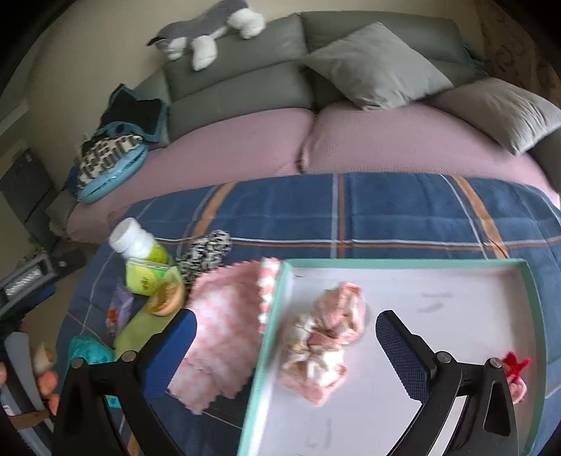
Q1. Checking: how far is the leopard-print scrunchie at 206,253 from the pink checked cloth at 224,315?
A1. 0.080 metres

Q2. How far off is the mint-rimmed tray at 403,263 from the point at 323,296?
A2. 0.083 metres

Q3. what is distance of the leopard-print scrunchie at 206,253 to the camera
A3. 0.243 metres

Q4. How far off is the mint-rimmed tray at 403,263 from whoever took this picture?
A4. 0.180 metres

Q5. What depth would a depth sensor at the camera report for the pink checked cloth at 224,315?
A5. 0.204 metres

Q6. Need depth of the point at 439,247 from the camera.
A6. 0.204 metres

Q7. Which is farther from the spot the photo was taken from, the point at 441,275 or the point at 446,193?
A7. The point at 446,193

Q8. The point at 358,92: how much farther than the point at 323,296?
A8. 0.330 metres

